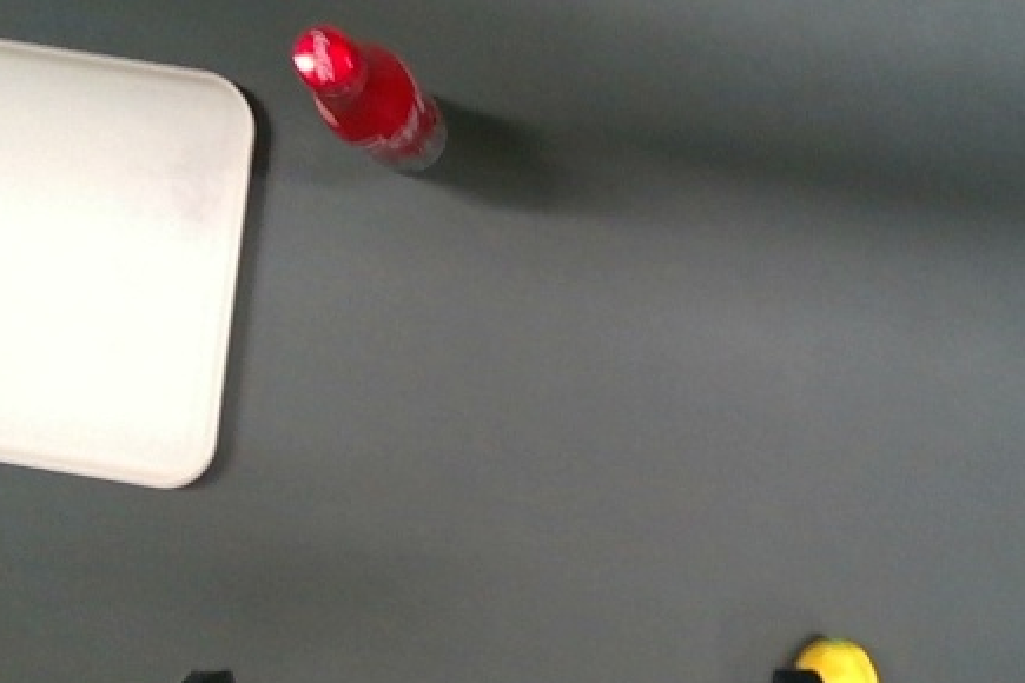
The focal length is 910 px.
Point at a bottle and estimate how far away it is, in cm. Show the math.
Pixel: (368, 97)
Edges: (334, 131), (402, 63)
Apparent size = √((402 − 334)² + (131 − 63)²) = 96 px
Physical size ≈ 4.9 cm
Depth = focal length × physical size ÷ apparent size = 910 × 4.9 ÷ 96 = 46.4 cm
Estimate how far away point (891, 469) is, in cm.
59.0
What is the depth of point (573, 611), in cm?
60.1
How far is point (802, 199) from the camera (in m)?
0.574
